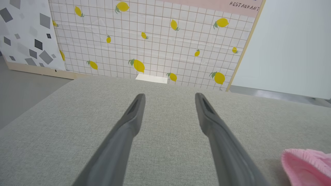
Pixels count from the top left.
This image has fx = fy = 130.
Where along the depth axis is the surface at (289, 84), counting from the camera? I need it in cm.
106.1
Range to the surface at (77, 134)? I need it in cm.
21.3
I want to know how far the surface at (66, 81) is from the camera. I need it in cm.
95.5
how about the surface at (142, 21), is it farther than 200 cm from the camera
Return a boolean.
False
